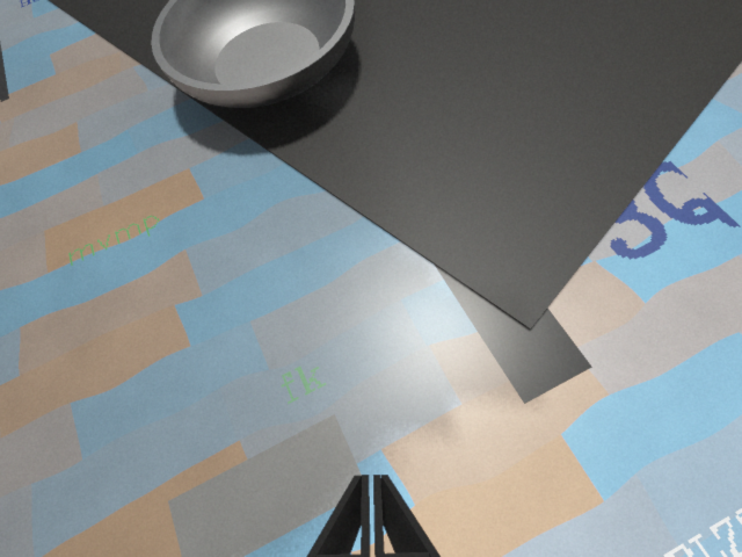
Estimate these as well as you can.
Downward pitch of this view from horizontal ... 62 deg
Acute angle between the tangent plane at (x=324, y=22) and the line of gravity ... 56 deg
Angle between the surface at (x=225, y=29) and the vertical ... 59 deg
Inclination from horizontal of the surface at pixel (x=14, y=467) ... 0 deg
